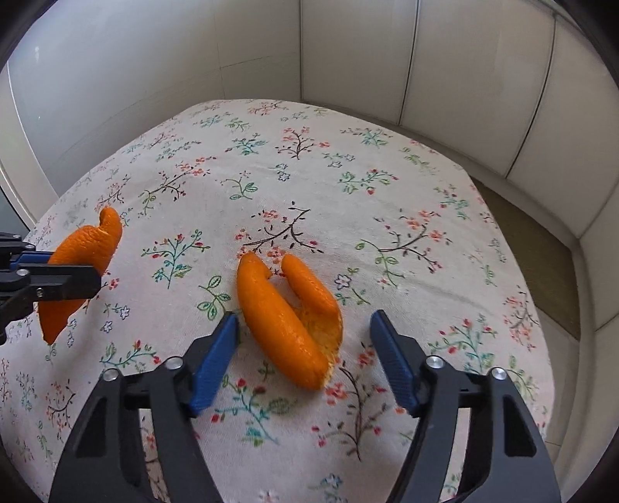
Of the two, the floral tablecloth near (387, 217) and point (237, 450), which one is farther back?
the floral tablecloth near (387, 217)

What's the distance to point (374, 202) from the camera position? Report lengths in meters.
approx. 0.169 meters

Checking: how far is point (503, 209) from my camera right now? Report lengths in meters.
approx. 0.561 meters

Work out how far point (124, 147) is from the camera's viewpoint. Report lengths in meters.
approx. 0.270 meters

